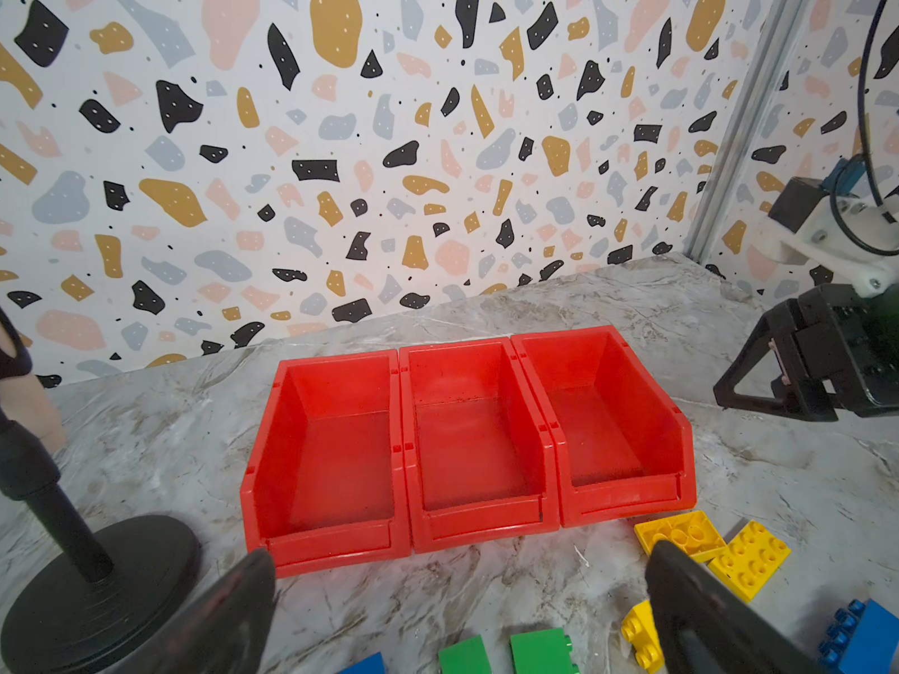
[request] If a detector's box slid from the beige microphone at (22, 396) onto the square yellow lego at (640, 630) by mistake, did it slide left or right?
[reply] right
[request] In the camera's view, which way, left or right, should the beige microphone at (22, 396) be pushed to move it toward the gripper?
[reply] right
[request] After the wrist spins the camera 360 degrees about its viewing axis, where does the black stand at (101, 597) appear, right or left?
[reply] left
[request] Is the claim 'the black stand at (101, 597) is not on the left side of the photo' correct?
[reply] no
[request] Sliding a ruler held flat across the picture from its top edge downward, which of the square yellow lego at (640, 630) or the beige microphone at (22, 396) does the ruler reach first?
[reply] the beige microphone
